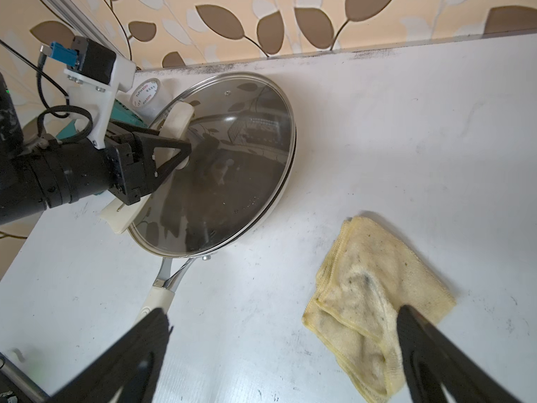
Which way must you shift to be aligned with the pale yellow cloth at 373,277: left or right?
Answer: Right.
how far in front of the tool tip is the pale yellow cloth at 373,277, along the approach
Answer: 14.4 cm.
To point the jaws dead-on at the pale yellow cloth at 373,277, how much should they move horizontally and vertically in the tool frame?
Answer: 11.4 cm right; 12.5 cm down.
